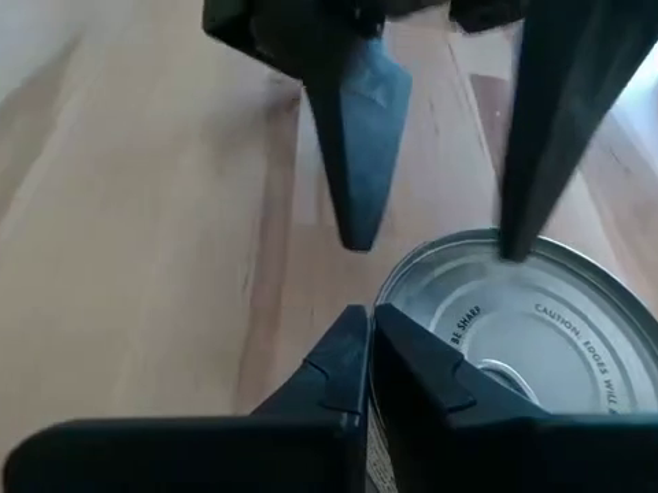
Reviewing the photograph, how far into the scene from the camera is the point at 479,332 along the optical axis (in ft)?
0.392

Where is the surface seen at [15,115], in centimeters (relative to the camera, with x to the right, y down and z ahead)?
(-12.2, -5.1, 17.3)

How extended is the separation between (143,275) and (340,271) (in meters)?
0.064

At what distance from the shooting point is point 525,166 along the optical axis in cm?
9.7

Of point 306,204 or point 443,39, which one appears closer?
point 306,204

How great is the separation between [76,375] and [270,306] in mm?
57

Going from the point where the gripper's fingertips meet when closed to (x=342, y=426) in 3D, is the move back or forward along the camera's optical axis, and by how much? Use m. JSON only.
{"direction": "back", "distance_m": 0.073}

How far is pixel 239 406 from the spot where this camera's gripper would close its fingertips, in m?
0.047

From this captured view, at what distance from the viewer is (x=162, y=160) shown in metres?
0.170

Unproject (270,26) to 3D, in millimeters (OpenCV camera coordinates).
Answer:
(-18, -67, 135)

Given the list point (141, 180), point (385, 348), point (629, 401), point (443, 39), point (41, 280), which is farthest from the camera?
point (443, 39)

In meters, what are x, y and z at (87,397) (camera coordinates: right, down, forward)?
(-0.065, 0.041, 0.119)

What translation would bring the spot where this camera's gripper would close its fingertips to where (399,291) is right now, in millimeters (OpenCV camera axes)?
(8, -7, 12)

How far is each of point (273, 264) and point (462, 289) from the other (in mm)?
62

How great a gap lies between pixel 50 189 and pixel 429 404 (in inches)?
5.95

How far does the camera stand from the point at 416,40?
248 millimetres

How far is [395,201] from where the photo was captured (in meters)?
0.176

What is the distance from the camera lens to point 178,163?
17.1 cm

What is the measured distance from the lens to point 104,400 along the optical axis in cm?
11.9

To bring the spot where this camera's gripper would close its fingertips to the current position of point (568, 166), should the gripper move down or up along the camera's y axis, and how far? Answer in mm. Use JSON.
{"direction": "up", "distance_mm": 37}

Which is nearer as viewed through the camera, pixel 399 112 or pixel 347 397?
pixel 347 397

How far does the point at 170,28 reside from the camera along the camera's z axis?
0.725 ft

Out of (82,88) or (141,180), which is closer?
(141,180)

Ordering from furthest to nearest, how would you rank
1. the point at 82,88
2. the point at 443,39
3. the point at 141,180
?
the point at 443,39
the point at 82,88
the point at 141,180

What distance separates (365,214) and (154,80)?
12.4cm

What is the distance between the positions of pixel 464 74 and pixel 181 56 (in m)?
0.143

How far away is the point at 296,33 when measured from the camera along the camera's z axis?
0.431ft
